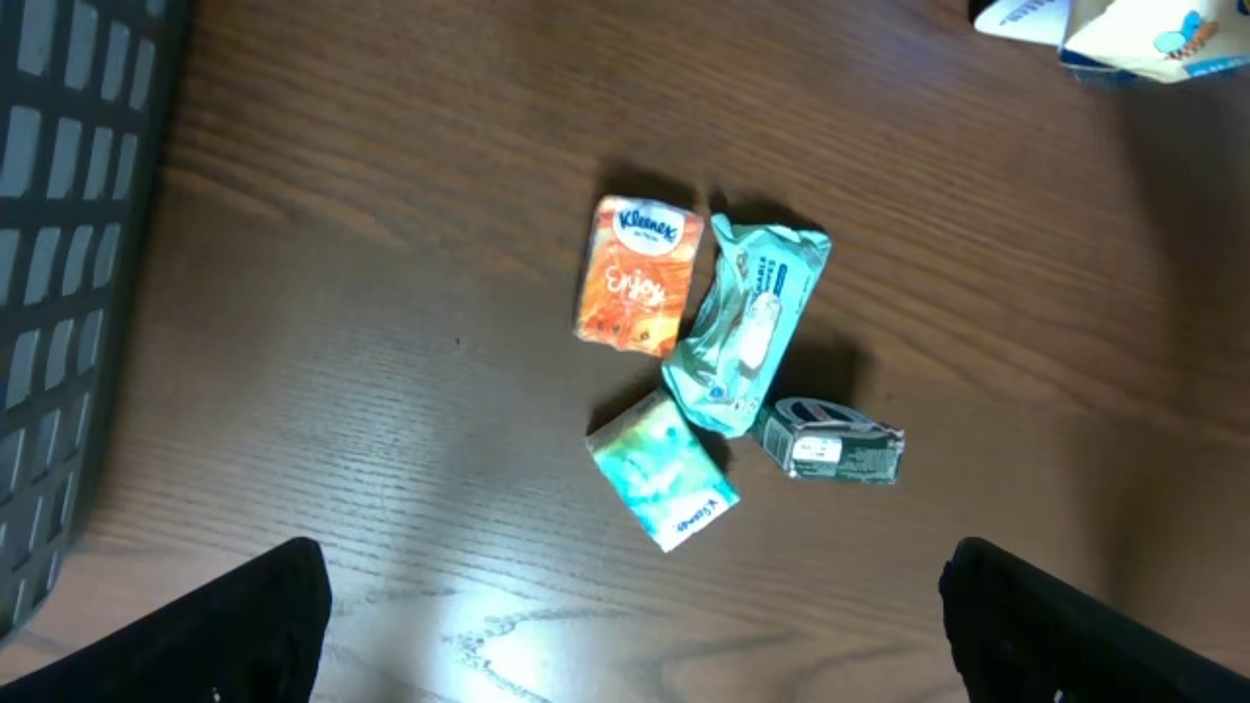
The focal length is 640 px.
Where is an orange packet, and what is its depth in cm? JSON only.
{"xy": [645, 235], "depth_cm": 31.3}
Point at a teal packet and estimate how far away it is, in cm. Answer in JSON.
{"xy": [723, 362], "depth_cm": 32.9}
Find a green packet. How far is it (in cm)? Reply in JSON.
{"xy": [827, 442], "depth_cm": 31.5}
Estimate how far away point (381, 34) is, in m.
0.301
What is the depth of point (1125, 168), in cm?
39.1
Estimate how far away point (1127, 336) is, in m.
0.414
